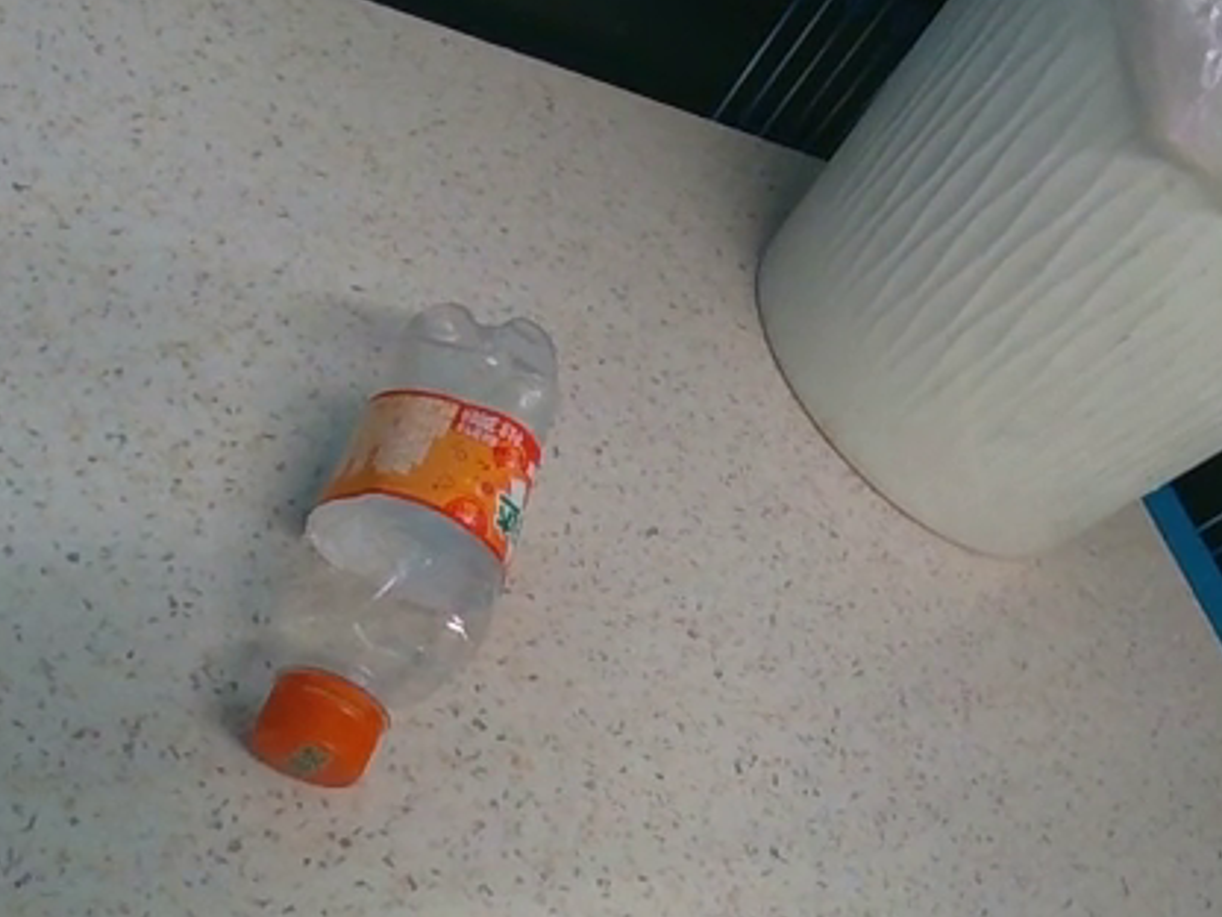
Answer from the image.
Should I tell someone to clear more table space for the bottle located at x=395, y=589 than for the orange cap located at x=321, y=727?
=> yes
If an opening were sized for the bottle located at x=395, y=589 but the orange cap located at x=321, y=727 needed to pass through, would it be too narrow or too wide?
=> too wide
